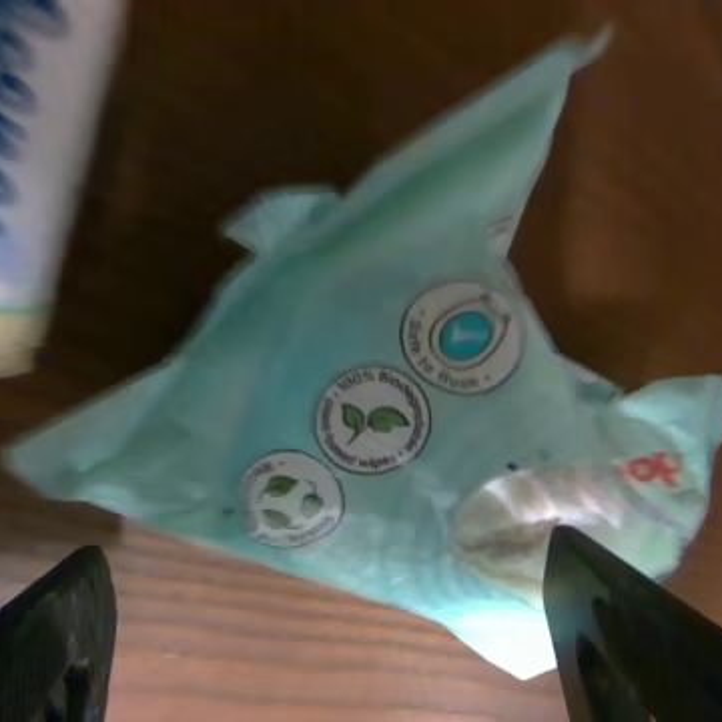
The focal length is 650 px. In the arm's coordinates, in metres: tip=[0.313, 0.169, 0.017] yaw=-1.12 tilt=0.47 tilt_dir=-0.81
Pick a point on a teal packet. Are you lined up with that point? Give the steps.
Teal packet: pixel (366, 440)
Spot straight below the gripper: (251, 516)
Error right in the picture ~ 0.005 m
Error up in the picture ~ 0.026 m
Picture right, in the arm's axes = (cos(yaw), sin(yaw)) = (cos(-1.12), sin(-1.12)) = (0.436, -0.900)
Picture up, in the arm's axes = (-sin(yaw), cos(yaw)) = (0.900, 0.436)
Move = error right * picture right + error up * picture up = 0.005 * (0.436, -0.900) + 0.026 * (0.900, 0.436) = (0.026, 0.007) m
Goal = tip + move = (0.313, 0.169) + (0.026, 0.007) = (0.339, 0.176) m
Length of the move = sqrt(0.026**2 + 0.007**2) = 0.027 m
Lined up (within 0.02 m)? 0.027 >= 0.02, so no
